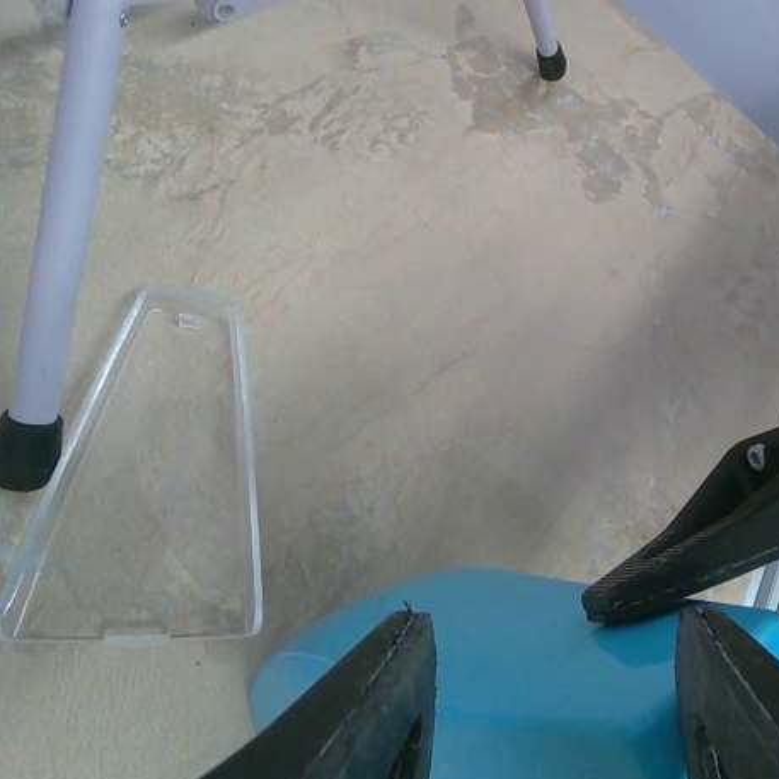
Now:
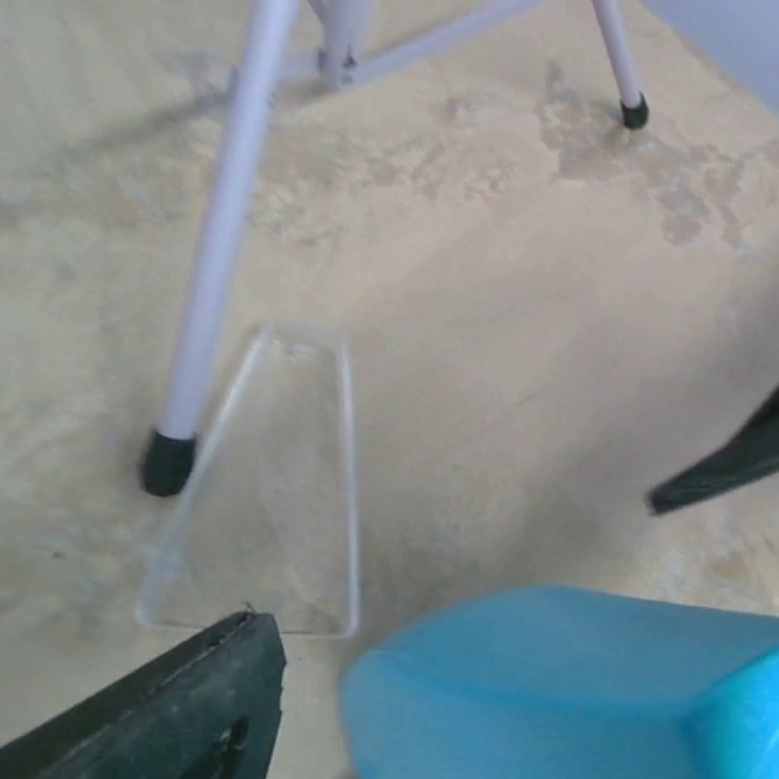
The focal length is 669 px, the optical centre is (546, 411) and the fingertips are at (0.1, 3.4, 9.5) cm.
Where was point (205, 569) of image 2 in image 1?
[79, 570]
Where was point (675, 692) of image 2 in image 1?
[623, 710]
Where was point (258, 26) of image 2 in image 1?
out of view
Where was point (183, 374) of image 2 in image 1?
[36, 351]
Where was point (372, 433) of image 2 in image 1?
[273, 410]
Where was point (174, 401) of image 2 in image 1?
[28, 382]
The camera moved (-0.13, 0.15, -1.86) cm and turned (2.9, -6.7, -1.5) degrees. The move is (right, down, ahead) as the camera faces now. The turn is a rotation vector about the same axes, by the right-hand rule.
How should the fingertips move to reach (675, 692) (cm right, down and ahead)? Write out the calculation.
Same point in image 1: (623, 710)
Lens distortion: small
Corrected for the turn = (623, 710) rotated by (-2.9, 6.7, 1.5) degrees = (698, 761)
Shift in y = 761 − 692 = 69 px
Pixels from centre = 761 − 411 = 350 px
Depth = (focal length × move down − pixels from centre × move ahead) ÷ shift = (669 × 0.15 − 350 × (-1.86)) ÷ 69 = (100.35 − (-651)) ÷ 69 = 751.35 ÷ 69 = 10.9 cm
Right of the camera = (x − centre x) × depth ÷ focal length = (675 − 546) × 10.9 ÷ 669 = 2.1 cm
Down from the camera = (y − centre y) × depth ÷ focal length = (692 − 411) × 10.9 ÷ 669 = 4.6 cm
Offset = (right, down, depth) − fingertips = (2.1, 4.6, 10.9) − (0.1, 3.4, 9.5) = (2.0, 1.2, 1.4) cm
Between the fingers? maybe
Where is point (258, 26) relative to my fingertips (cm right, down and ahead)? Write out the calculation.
Same point in image 1: out of view, so can't triangulate
Estimated depth ≈ 21.4 cm
Right of the camera ≈ -9.4 cm
Down from the camera ≈ -12.5 cm
Offset = (right, down, depth) − fingertips = (-9.4, -12.5, 21.4) − (0.1, 3.4, 9.5) = (-9.5, -15.9, 11.9) cm
Between the fingers? no
